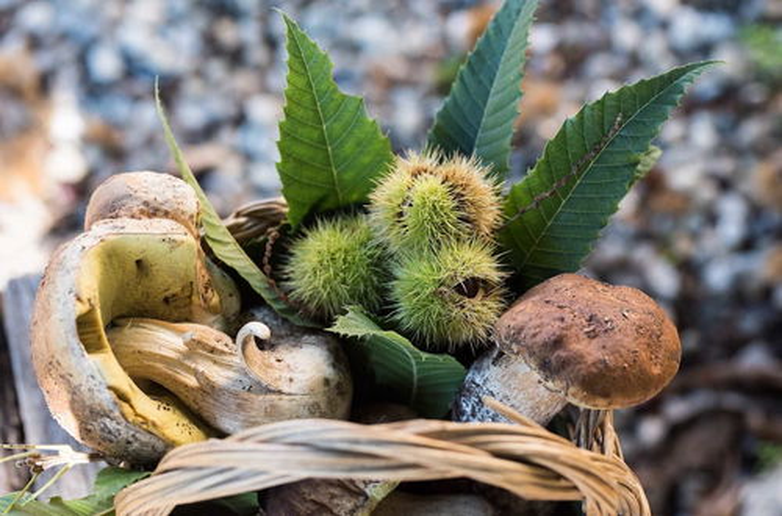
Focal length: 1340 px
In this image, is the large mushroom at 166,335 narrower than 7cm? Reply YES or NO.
NO
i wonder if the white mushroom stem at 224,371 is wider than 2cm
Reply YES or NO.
YES
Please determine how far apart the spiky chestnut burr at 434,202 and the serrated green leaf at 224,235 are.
10.5cm
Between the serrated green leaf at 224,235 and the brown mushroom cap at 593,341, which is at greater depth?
the serrated green leaf
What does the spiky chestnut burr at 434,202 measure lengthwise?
5.9cm
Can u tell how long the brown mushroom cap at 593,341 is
7.5cm
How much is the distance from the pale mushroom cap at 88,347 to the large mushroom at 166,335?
4.6cm
